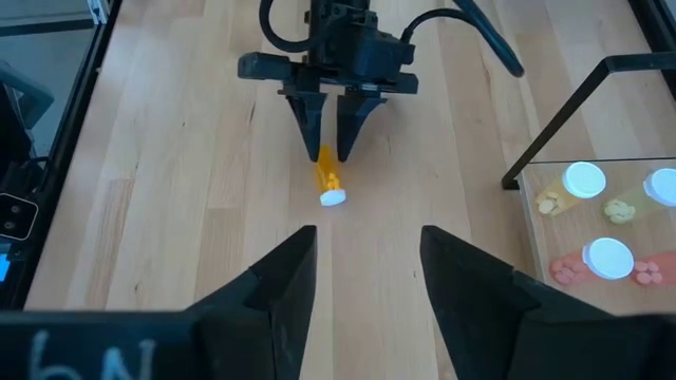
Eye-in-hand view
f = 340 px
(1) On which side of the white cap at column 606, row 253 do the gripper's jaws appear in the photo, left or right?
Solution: left
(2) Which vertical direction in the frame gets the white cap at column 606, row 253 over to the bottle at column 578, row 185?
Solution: up
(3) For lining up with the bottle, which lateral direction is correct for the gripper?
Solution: right
